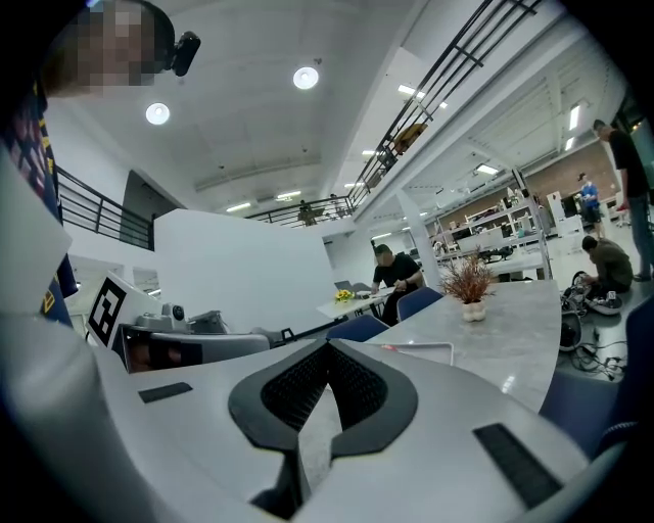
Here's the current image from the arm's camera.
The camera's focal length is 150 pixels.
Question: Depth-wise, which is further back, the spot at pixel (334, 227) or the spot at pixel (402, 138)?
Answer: The spot at pixel (334, 227)

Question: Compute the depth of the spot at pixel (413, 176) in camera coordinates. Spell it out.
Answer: Two hundred forty-seven centimetres

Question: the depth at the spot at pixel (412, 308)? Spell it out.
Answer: Eighty-five centimetres

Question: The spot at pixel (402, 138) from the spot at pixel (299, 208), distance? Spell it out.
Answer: Three hundred fifty-nine centimetres

